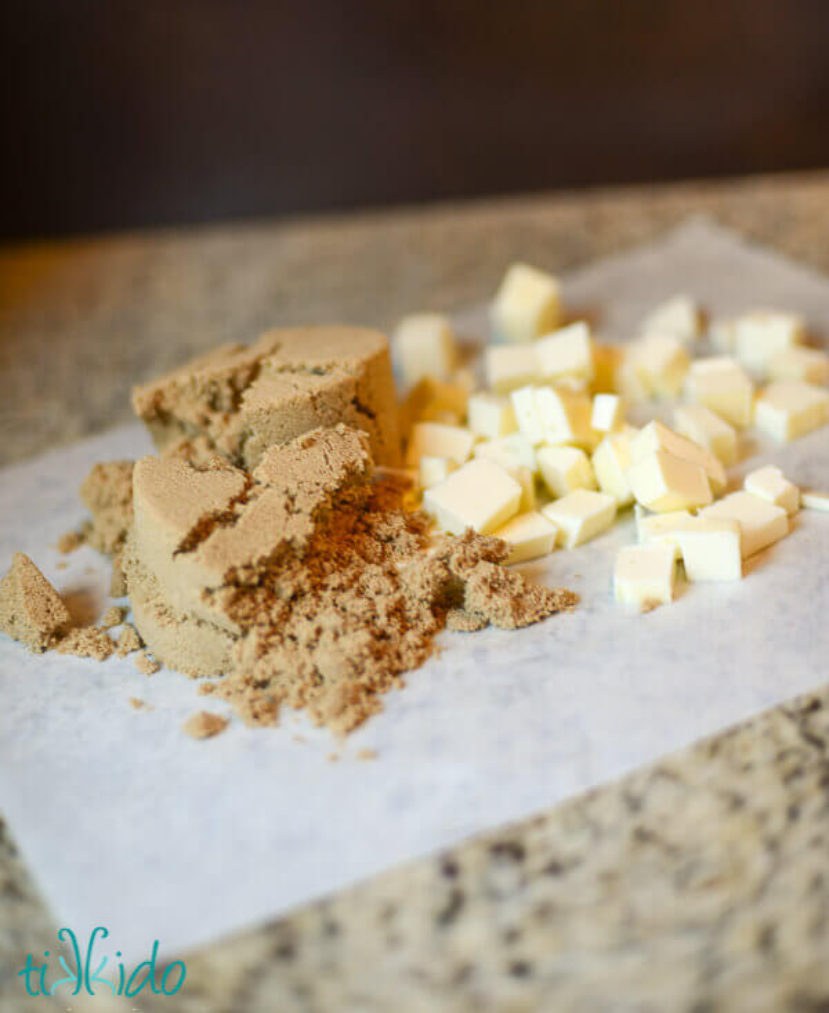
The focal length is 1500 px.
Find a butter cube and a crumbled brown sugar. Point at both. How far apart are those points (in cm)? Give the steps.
Butter cube: at (474, 498), depth ≈ 34.2 cm
Crumbled brown sugar: at (312, 583), depth ≈ 32.1 cm
Difference across the image ≈ 4.0 cm
Depth difference = 34.2 - 32.1 = 2.1 cm
Straight-line distance = √(difference across the image² + depth difference²) = √(4.0² + 2.1²) = 4.5 cm
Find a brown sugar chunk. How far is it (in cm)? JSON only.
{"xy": [277, 395], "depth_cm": 34.5}
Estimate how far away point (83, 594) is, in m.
0.35
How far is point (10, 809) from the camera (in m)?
0.29
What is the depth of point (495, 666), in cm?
31.3
